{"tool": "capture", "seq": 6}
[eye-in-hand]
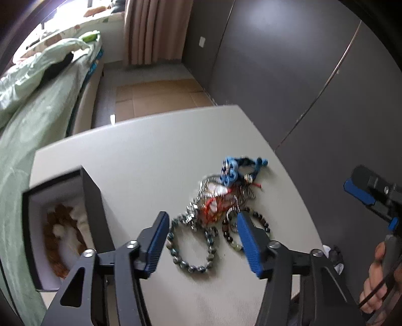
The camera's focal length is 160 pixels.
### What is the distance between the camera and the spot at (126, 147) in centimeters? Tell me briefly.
The spot at (126, 147) is at a depth of 20.6 centimetres.

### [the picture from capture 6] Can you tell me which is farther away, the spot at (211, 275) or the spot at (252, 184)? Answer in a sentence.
Given the spot at (211, 275) and the spot at (252, 184), the farther one from the lens is the spot at (252, 184).

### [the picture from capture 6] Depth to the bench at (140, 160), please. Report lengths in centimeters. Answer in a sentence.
The z-distance from the camera to the bench at (140, 160) is 20.2 centimetres.

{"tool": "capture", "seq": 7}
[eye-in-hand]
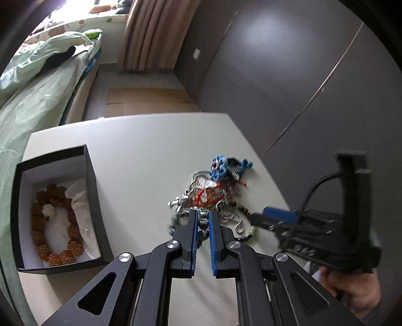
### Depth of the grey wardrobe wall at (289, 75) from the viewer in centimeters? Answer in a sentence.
The depth of the grey wardrobe wall at (289, 75) is 46.1 centimetres.

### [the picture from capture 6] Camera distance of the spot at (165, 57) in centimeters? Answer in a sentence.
The camera sees the spot at (165, 57) at a depth of 117.6 centimetres.

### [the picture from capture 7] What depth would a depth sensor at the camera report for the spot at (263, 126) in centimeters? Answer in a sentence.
The spot at (263, 126) lies at roughly 64.8 centimetres from the camera.

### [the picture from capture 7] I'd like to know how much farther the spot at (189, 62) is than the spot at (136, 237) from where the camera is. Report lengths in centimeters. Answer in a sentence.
With the spot at (136, 237) set to zero depth, the spot at (189, 62) sits at 95.7 centimetres.

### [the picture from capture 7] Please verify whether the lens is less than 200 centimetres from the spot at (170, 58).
Yes.

